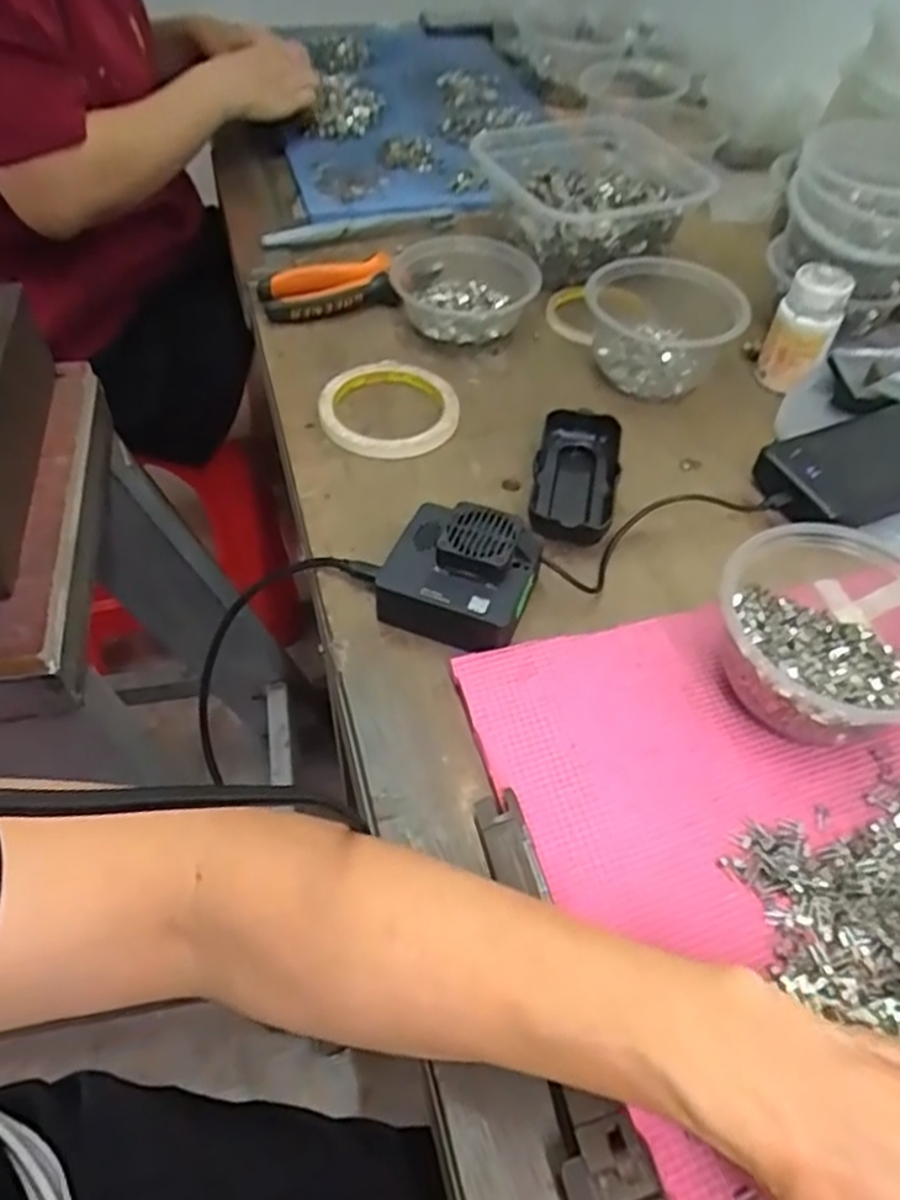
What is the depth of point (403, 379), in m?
0.559
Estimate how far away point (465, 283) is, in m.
0.615
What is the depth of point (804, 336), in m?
0.559
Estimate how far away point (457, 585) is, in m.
0.423
